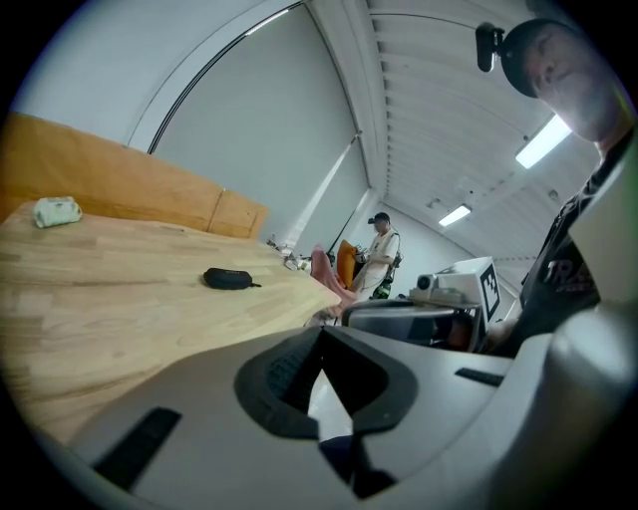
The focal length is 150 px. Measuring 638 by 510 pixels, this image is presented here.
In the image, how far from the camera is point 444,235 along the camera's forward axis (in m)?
3.416

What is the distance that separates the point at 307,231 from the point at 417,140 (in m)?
2.144

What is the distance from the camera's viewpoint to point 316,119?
1.162 meters

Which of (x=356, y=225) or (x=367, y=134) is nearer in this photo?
(x=367, y=134)

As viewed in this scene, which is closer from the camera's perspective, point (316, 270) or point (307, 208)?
point (316, 270)

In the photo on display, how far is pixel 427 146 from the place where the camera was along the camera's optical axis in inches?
64.27

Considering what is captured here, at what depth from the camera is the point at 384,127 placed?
67.48 inches

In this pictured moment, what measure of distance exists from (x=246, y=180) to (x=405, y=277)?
395.6 cm

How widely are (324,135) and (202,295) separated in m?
1.773

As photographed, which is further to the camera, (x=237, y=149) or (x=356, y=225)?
(x=356, y=225)

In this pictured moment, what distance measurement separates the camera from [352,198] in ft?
9.876

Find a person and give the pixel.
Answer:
(379,253)

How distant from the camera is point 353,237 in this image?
375.7 cm

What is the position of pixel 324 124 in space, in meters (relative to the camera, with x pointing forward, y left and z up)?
(1.275, -0.058, 1.329)

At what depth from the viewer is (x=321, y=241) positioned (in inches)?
114.66

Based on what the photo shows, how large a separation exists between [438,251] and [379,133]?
3304 millimetres

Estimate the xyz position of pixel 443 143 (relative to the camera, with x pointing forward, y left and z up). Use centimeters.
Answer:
(138.7, -164.2, 144.1)

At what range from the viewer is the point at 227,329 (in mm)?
295
